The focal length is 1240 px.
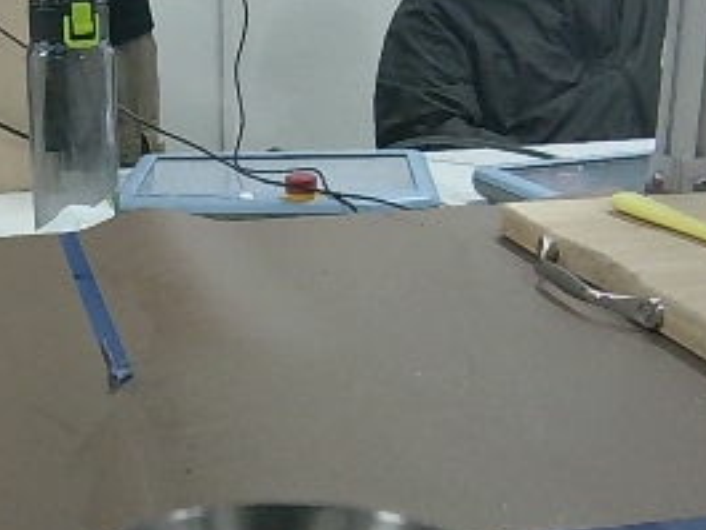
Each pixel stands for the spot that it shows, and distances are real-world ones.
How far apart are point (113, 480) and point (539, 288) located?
0.916 feet

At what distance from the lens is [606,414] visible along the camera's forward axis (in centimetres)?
46.4

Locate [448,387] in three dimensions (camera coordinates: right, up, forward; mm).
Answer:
(36, -47, 486)

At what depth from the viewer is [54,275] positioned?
0.624 m

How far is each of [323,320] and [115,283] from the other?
11.6 cm

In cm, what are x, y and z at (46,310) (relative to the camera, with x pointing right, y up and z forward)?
(-14.3, -2.1, 56.6)

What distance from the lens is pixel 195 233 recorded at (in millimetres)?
699

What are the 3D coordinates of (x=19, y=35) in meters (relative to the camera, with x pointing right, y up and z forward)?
(-0.343, 0.238, 1.257)

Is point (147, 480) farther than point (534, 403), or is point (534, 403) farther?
point (534, 403)

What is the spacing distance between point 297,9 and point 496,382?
226.9 cm

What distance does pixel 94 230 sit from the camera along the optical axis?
699mm

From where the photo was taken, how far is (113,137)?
3.201 ft

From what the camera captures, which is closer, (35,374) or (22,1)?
(35,374)

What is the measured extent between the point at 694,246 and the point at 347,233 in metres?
0.190

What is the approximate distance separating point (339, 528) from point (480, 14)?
179.9 cm

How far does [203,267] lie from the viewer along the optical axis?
0.634 metres

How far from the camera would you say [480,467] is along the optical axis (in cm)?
41.8

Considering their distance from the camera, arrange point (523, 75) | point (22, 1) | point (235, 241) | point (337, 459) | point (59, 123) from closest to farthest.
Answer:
point (337, 459)
point (235, 241)
point (59, 123)
point (22, 1)
point (523, 75)

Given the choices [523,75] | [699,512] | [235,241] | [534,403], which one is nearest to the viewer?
[699,512]

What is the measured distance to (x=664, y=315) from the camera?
1.785 ft

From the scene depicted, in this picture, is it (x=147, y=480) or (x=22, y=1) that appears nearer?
(x=147, y=480)

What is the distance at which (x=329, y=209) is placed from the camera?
3.626 ft

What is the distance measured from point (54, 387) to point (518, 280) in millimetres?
252
